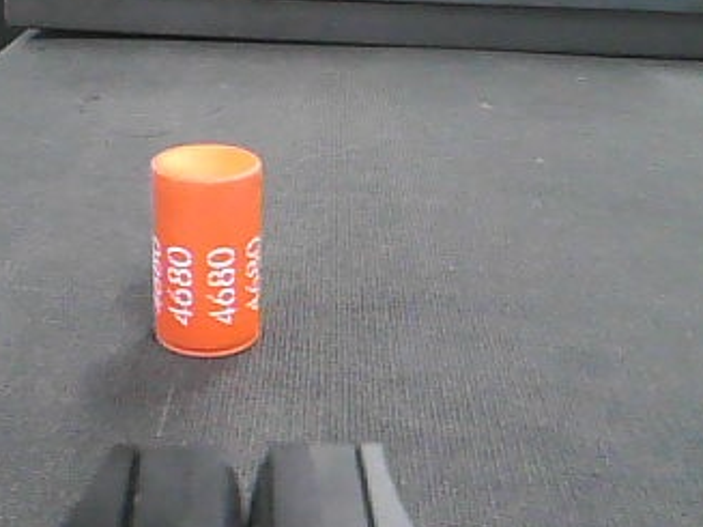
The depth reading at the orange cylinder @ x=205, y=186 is 412 millimeters.
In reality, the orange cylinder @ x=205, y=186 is 44 millimeters wide.
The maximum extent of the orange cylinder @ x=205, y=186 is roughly 87 millimeters.
